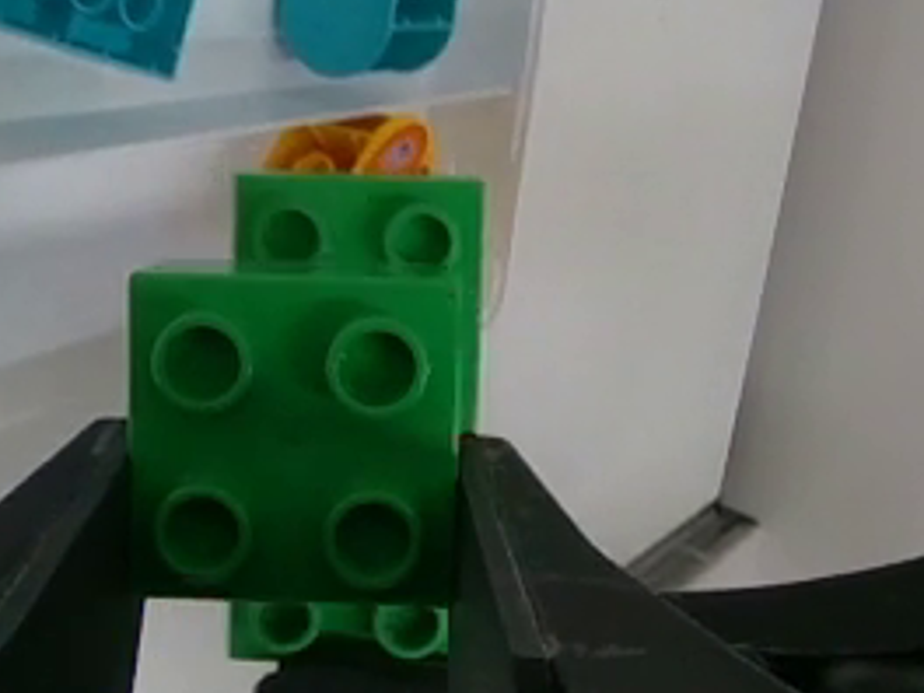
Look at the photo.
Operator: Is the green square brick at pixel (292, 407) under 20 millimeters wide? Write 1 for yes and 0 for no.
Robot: 0
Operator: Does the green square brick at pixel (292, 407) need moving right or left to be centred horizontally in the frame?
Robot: right
